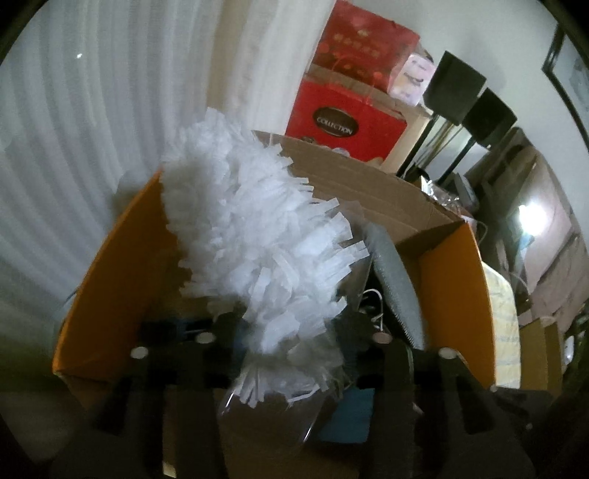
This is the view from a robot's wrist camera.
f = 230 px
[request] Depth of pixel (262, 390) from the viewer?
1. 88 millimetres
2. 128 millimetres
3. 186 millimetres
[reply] 1
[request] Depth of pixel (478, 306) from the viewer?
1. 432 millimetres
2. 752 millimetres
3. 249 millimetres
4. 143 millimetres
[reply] 4
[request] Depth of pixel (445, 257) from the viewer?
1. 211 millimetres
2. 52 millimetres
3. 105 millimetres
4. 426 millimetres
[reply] 1
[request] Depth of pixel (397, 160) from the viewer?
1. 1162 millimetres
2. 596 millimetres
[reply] 2
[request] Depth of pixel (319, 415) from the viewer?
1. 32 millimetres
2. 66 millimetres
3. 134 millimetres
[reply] 3
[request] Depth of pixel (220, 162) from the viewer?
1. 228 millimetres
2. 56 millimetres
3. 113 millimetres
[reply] 3
